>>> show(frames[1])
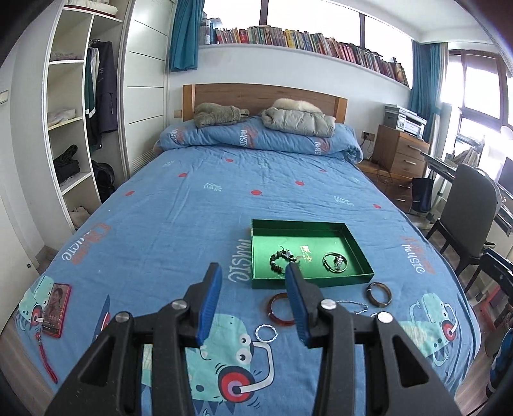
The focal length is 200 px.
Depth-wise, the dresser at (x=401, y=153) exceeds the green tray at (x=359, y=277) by 101.8 cm.
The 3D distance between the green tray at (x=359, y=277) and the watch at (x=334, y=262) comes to 8.7 cm.
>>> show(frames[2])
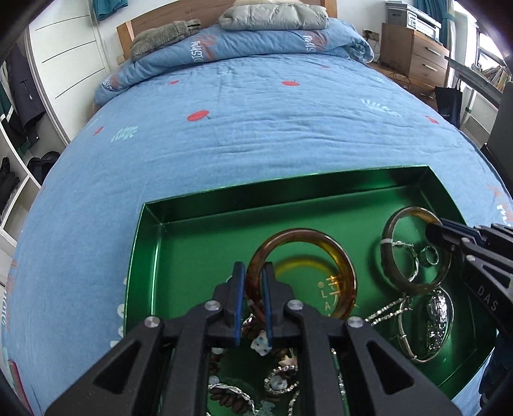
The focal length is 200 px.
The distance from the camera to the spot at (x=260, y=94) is 35.3 cm.
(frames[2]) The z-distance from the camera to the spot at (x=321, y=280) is 13.3 cm.
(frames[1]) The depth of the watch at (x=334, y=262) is 47.4 cm.
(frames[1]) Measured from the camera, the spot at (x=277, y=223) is 57.0 cm away.
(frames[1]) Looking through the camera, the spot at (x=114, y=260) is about 42.3 cm away.
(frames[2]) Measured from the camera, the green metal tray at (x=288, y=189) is 16.1 cm away.
